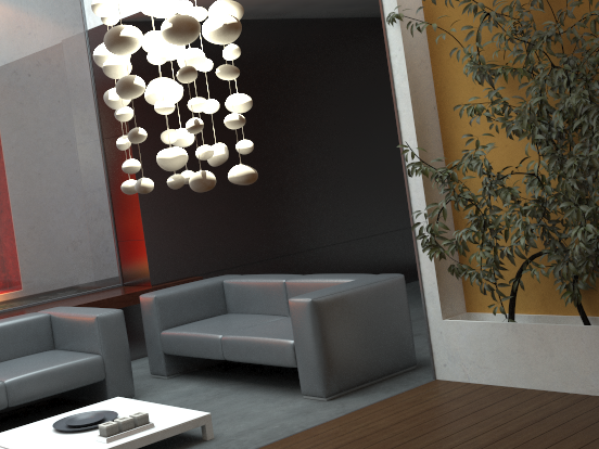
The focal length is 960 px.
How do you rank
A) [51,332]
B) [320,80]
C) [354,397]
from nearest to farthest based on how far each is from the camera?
1. [354,397]
2. [51,332]
3. [320,80]

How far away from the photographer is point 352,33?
34.5ft

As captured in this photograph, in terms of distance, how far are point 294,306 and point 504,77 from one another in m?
1.94

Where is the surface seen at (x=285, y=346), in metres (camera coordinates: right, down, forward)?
(-0.09, 0.80, 6.38)

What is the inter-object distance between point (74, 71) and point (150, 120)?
85 centimetres

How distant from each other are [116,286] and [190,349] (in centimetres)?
196

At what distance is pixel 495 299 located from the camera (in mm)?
5990

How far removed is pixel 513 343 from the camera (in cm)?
592

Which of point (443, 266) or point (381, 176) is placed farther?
point (381, 176)

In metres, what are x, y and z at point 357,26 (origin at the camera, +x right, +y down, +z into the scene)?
(0.64, -2.18, 10.60)

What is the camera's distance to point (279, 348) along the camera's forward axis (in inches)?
253

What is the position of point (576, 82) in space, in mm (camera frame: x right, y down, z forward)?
(1471, -758, 5254)

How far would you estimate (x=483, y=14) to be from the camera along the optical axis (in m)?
5.73

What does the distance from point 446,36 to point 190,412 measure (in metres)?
2.85

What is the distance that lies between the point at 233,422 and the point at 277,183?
4043 mm

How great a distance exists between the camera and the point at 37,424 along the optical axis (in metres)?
5.89

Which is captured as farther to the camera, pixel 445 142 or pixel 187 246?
pixel 187 246

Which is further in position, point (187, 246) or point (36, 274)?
point (187, 246)

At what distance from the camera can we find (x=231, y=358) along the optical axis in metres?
6.81

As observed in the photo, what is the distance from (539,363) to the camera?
5806mm

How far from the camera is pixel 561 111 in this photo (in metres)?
5.36

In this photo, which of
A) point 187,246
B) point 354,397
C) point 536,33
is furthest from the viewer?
point 187,246

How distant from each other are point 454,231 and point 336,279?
98 cm
